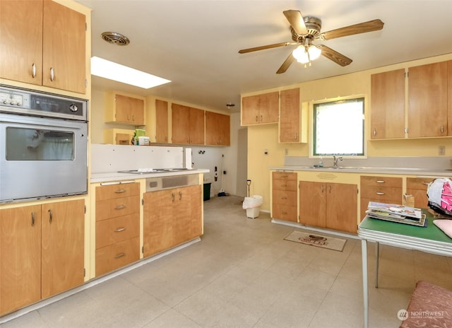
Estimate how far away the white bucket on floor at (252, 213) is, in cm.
429.3
